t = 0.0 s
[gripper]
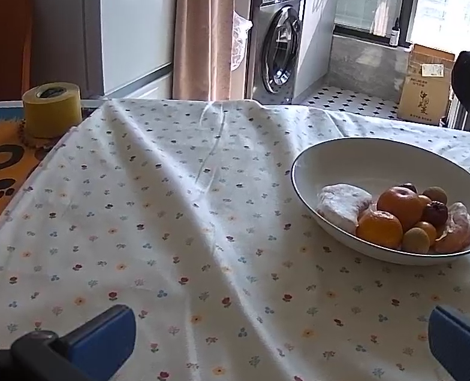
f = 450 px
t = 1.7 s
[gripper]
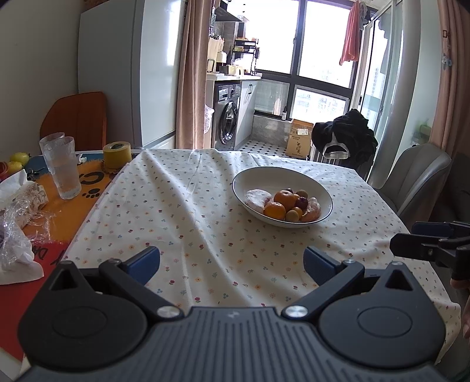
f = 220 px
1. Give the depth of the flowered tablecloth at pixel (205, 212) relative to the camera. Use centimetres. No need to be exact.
41
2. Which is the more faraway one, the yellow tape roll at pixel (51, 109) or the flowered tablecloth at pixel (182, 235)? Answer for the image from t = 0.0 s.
yellow tape roll
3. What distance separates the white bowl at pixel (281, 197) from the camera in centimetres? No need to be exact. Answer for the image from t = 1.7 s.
41
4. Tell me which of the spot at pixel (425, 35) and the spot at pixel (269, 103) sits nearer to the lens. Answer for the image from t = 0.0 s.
spot at pixel (269, 103)
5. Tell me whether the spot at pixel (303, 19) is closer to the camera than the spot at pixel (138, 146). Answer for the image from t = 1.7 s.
No
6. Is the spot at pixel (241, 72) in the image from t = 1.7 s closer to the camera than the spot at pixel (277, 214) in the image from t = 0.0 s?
No
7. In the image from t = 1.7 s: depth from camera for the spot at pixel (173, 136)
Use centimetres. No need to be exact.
129
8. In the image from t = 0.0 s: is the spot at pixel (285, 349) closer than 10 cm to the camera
No
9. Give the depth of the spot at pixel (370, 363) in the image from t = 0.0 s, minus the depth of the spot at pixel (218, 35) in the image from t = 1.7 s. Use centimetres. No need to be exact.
-196
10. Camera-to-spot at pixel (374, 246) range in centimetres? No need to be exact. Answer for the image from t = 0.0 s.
33
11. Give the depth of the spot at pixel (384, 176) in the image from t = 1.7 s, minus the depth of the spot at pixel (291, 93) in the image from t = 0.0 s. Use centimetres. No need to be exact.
-111
